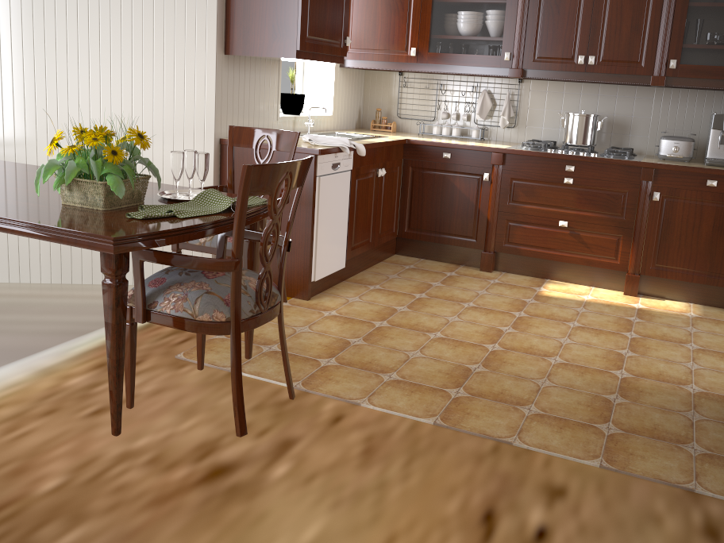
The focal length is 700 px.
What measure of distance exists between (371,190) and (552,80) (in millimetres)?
1472

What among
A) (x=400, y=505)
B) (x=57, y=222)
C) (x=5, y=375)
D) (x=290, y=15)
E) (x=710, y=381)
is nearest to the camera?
(x=57, y=222)

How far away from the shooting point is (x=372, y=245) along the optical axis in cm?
445

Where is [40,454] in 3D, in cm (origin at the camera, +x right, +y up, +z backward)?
(-97, -55, -219)

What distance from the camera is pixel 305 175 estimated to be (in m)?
2.01

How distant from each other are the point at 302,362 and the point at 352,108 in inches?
108

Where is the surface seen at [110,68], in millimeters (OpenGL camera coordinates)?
(-1289, 1041, -3570)

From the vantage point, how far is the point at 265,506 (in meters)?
2.00

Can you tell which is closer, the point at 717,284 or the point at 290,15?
the point at 290,15

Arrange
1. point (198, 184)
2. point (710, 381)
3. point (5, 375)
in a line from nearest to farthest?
1. point (5, 375)
2. point (710, 381)
3. point (198, 184)

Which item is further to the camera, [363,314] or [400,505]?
[363,314]

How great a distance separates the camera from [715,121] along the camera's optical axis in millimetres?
4052

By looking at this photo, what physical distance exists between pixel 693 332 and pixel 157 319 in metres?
2.84

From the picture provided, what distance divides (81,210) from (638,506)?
5.95 ft

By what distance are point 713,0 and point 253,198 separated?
3086 millimetres

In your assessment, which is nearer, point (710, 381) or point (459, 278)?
point (710, 381)

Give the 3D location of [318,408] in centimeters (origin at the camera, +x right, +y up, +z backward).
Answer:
(-16, -49, -259)

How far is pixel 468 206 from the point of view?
457 cm

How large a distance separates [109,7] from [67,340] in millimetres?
1680

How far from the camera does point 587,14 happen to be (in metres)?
4.12

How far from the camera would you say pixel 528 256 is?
4479 millimetres

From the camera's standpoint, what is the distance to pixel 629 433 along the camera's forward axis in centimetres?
251

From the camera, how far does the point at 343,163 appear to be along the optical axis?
12.7 feet
